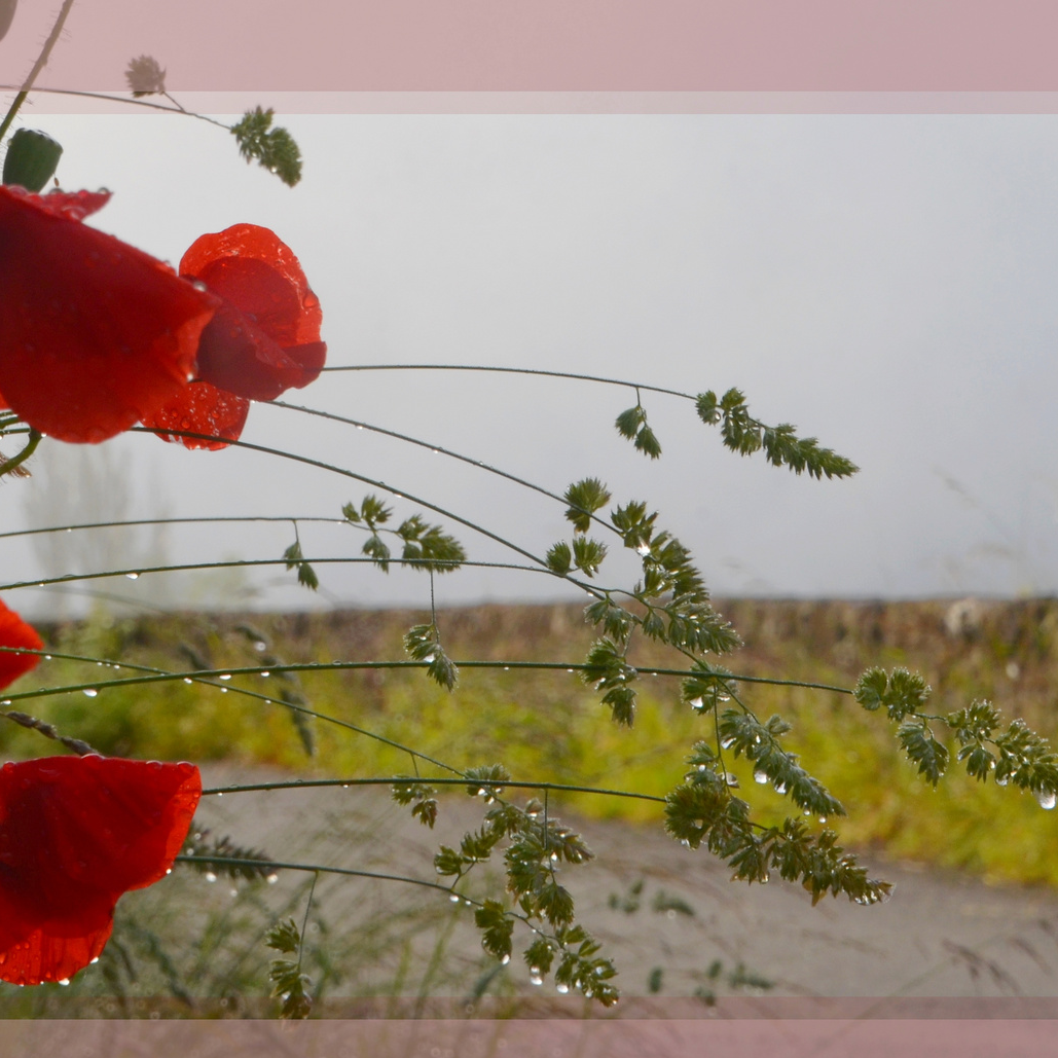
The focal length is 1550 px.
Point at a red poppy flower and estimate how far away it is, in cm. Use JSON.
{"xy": [65, 319], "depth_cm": 27.4}
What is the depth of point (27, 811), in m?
0.316
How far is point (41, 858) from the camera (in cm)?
31.7
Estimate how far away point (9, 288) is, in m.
0.272
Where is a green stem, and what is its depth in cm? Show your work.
Position in the image: (418, 779)
Edges: (209, 789), (660, 798)
Size in the image = √((660 - 209)² + (798 - 789)²) = 451 px
Physical size ≈ 10.3 cm
Depth = focal length · physical size / size in the image = 1550 · 10.3 / 451 = 35.4 cm
